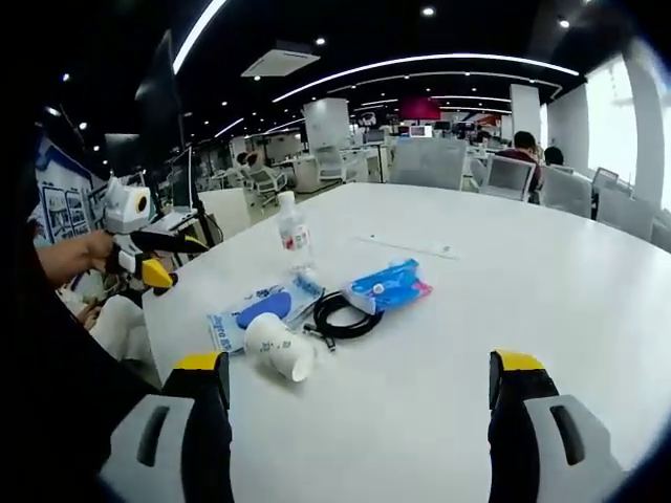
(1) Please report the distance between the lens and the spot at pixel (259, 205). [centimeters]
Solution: 427.3cm
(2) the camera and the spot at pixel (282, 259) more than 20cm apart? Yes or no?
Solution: yes
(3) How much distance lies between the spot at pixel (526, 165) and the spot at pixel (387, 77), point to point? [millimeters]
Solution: 4733mm
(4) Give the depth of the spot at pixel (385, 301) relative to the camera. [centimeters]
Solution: 32.3cm
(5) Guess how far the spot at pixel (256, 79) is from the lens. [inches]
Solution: 124.5in
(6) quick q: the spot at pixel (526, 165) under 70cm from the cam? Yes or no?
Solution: no
